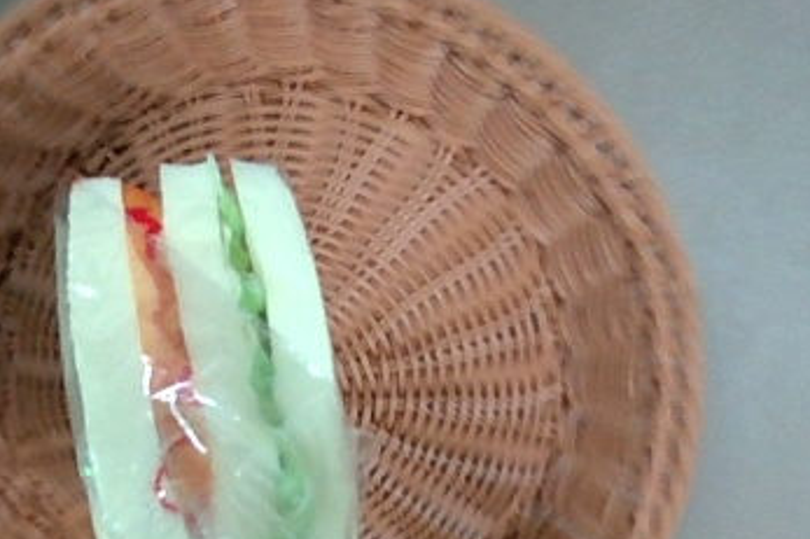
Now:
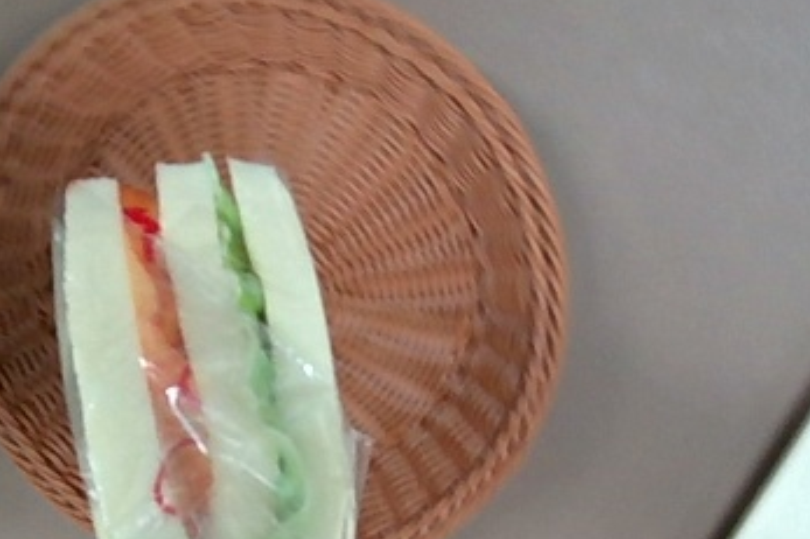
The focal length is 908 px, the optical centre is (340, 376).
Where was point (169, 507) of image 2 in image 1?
moved
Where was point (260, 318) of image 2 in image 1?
moved
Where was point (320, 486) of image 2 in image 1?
moved
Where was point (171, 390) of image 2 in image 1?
moved
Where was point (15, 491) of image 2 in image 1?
out of view
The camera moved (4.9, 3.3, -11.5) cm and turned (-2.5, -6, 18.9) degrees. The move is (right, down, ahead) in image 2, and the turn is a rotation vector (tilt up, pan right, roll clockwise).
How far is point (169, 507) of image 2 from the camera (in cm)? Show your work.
Same point in image 1: it moved, so can't triangulate
Depth: about 13.8 cm
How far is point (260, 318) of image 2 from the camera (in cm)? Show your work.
Same point in image 1: it moved, so can't triangulate
Depth: about 15.0 cm
